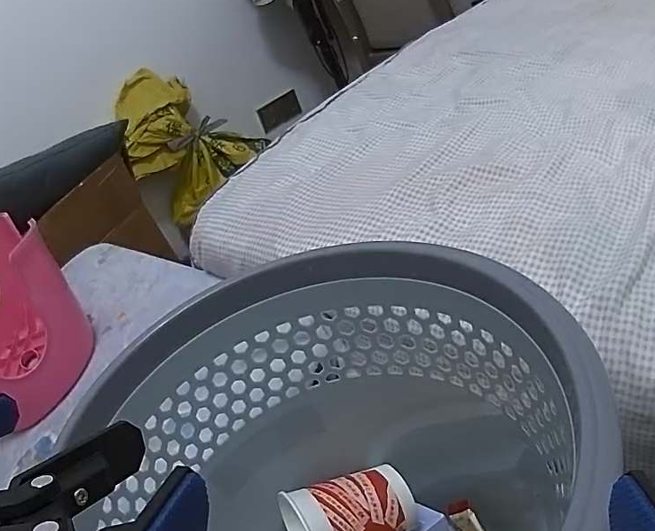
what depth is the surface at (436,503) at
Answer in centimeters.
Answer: 38.2 centimeters
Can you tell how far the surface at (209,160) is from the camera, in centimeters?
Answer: 141.4 centimeters
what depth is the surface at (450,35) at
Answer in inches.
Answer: 36.9 inches
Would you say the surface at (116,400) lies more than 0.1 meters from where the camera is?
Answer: yes
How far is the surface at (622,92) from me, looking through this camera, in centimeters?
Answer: 57.3 centimeters
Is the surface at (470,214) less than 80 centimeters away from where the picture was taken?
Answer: yes
